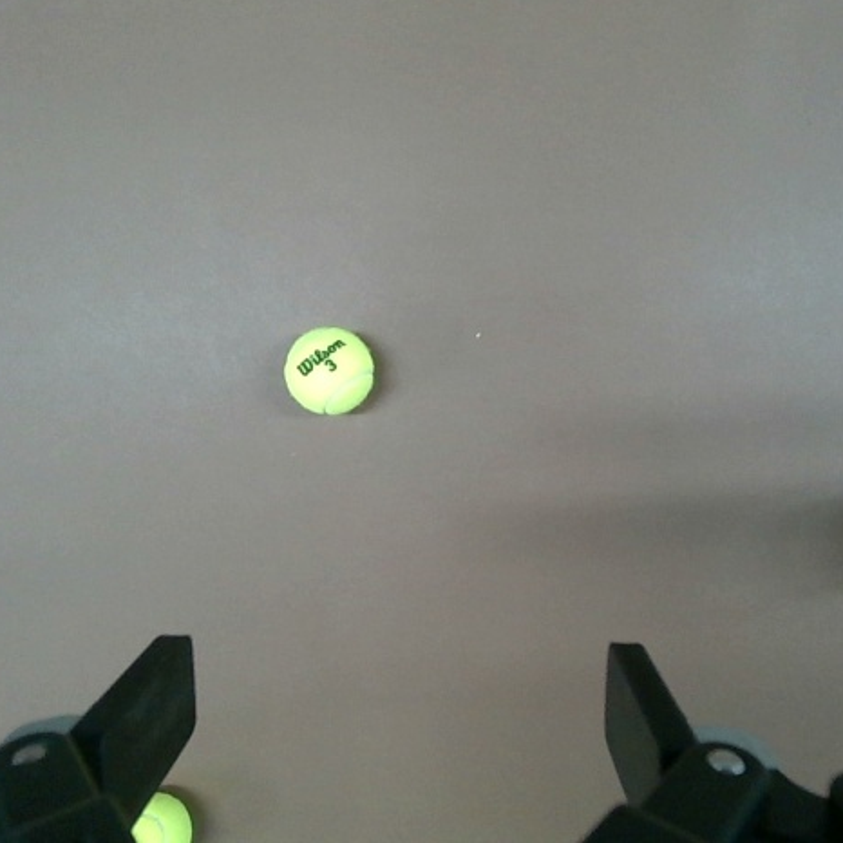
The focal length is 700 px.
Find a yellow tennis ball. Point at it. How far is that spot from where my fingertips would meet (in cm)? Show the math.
Where the fingertips would meet: pixel (401, 681), depth ≈ 16.4 cm
Yellow tennis ball: pixel (328, 371), depth ≈ 52.6 cm
Ahead = object depth − fingertip depth = 52.6 − 16.4 = 36.2 cm
Right of the fingertips ≈ -7.7 cm
Down from the fingertips ≈ -9.6 cm
Distance = √(ahead² + right² + down²) = √(36.2² + (-7.7)² + (-9.6)²) = 38.2 cm
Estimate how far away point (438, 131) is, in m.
0.572
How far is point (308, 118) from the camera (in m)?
0.571
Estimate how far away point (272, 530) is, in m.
0.595
